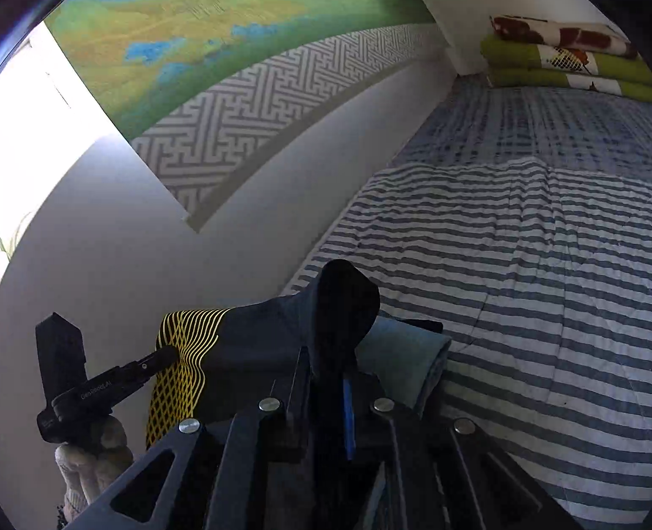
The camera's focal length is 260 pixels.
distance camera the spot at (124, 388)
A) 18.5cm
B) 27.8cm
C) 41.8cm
A) 18.5cm
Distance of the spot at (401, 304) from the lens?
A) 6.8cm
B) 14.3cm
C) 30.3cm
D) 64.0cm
C) 30.3cm
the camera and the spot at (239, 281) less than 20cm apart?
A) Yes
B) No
B) No
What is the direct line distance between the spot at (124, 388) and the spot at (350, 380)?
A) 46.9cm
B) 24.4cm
B) 24.4cm
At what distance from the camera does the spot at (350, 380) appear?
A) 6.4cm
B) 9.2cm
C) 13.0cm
B) 9.2cm
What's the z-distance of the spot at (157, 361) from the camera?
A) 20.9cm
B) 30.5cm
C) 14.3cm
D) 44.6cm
A) 20.9cm
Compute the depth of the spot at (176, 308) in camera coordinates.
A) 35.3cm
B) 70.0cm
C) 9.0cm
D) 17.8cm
A) 35.3cm
